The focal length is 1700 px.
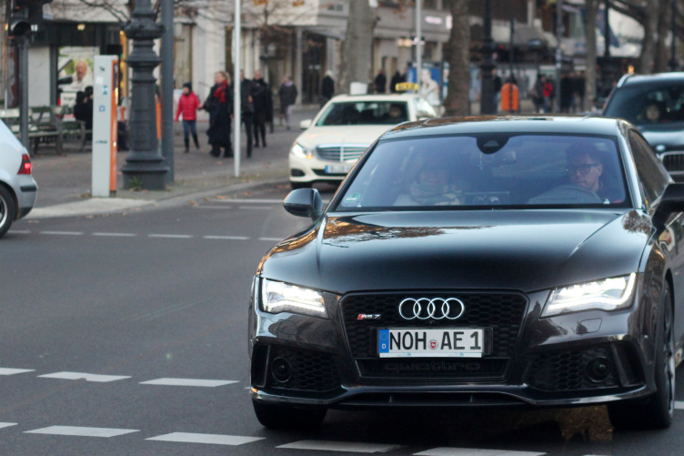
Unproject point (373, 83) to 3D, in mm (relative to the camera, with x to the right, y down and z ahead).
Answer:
(1106, -5086, 59806)

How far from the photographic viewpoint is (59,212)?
22697 mm

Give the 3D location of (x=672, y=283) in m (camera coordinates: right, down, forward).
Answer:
(1.63, 0.27, 8.28)

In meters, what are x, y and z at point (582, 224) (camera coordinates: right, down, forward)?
(1.13, -0.02, 7.97)

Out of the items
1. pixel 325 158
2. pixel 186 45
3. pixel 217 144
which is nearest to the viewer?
pixel 325 158

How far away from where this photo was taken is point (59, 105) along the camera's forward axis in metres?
45.8

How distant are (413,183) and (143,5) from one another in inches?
705

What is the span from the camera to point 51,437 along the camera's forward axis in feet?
26.3

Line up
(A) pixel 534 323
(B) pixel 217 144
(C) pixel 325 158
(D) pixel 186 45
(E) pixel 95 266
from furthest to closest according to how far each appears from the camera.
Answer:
1. (D) pixel 186 45
2. (B) pixel 217 144
3. (C) pixel 325 158
4. (E) pixel 95 266
5. (A) pixel 534 323

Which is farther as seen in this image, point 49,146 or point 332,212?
point 49,146

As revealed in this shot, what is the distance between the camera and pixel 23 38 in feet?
84.8

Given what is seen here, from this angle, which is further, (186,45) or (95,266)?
(186,45)

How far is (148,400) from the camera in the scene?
29.5 feet

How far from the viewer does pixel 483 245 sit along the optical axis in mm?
7555

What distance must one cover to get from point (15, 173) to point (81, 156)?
1676 centimetres

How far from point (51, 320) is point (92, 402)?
336 centimetres

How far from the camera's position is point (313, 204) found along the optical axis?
28.8 ft

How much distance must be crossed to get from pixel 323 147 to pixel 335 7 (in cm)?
4184

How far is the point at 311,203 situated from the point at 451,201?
0.75 meters

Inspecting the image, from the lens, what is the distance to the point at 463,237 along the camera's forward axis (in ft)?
25.3

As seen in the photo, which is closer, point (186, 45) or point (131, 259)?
point (131, 259)

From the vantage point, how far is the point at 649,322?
7516 millimetres

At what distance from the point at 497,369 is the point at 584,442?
721 mm
